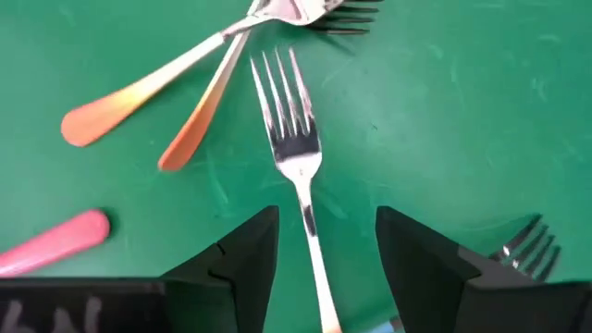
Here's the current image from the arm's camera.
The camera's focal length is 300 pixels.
the surface at (298, 261) / the fork seen at (298, 158) distance ... 5.5 centimetres
the fork seen at (298, 158) depth value ... 16.1 centimetres
the surface at (6, 192) distance from viewpoint ... 18.4 centimetres
distant one of the surface at (404, 205), the surface at (25, 68) ... the surface at (25, 68)
the surface at (132, 209) depth value ... 17.4 centimetres
depth of the surface at (169, 143) ... 17.1 centimetres
the surface at (298, 261) z-depth ... 16.2 centimetres
the surface at (339, 311) z-depth ... 16.0 centimetres
